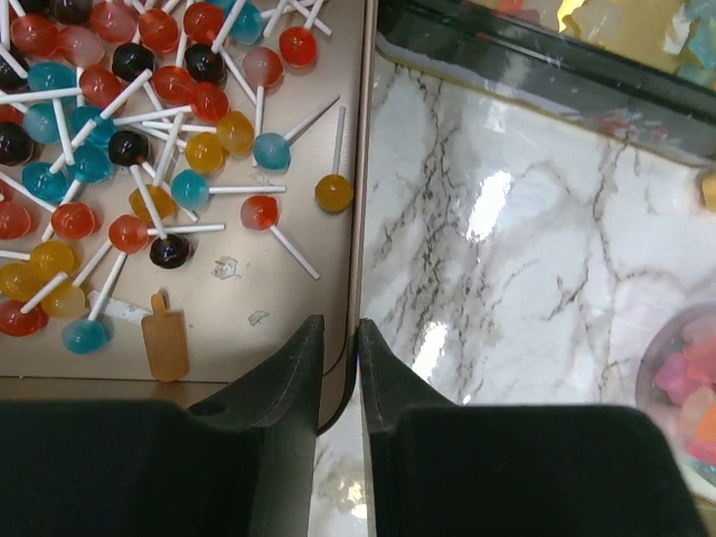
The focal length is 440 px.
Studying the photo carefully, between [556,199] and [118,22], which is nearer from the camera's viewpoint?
[118,22]

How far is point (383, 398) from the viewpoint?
3.20 inches

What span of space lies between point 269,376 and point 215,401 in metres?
0.016

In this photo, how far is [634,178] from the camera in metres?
0.195

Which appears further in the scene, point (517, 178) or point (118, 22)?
point (517, 178)

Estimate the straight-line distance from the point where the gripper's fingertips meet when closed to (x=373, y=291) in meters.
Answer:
0.041

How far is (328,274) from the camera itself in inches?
6.89

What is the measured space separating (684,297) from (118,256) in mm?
249

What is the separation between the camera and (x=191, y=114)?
0.536ft

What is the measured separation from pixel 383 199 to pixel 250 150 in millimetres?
57

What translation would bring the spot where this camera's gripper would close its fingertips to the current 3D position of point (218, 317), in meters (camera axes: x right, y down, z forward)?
(-0.050, -0.001, 0.026)

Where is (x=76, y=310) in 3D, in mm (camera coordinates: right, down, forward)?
(-110, 14, 168)

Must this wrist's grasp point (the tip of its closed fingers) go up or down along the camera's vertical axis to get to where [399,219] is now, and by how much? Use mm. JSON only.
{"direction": "up", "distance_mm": 42}

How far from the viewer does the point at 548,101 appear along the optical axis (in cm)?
17.5

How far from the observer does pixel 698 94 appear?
0.141 metres

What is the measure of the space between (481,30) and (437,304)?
106mm

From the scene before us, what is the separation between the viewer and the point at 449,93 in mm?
183

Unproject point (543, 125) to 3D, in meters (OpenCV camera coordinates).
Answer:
(0.079, -0.064, 0.188)

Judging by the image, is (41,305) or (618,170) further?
(618,170)

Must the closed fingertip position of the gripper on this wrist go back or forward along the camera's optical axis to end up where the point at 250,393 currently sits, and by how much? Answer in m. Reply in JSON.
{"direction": "back", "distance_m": 0.065}

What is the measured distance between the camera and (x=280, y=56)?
16.6cm

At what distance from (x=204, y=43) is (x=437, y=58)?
0.286ft

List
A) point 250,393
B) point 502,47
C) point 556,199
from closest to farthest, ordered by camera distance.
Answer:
point 250,393 < point 502,47 < point 556,199

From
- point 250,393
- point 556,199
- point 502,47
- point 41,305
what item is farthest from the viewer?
point 556,199

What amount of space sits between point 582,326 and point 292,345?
146 millimetres

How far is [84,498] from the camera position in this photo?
0.030 meters

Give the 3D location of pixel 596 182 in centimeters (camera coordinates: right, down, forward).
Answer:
(10.5, -4.0, 19.3)
